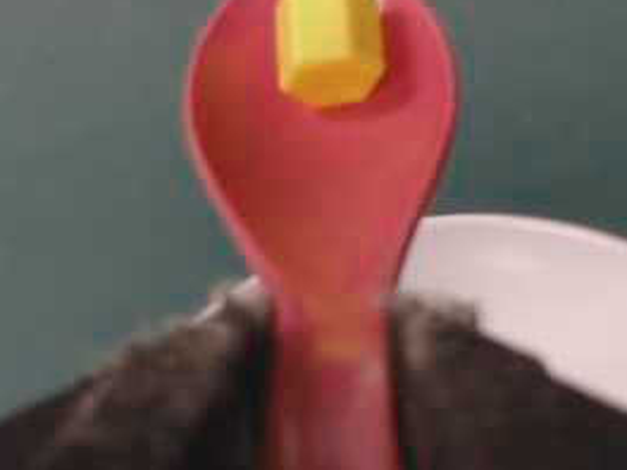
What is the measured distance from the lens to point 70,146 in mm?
450

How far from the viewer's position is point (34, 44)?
0.48m

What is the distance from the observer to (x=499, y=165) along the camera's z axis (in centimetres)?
41.8

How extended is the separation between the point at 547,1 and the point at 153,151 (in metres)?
0.12

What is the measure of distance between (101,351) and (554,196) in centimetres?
12.6

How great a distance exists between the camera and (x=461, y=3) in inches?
17.88

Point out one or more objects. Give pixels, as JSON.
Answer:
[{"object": "spoon", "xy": [318, 194]}]

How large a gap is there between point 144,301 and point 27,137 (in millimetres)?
73

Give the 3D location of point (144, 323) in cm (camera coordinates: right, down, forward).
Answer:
(-4.5, 2.3, 40.9)

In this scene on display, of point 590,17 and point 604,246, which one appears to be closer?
point 604,246

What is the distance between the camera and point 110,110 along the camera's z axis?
17.90 inches

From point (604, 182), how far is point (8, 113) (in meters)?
0.18

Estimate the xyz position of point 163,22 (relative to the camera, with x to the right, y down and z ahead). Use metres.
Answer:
(-0.045, -0.064, 0.472)

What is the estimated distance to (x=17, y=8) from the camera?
1.596 feet

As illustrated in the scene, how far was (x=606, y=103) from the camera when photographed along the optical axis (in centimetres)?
42.3

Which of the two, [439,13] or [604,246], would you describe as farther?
[439,13]

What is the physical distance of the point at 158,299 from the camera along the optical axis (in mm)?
412
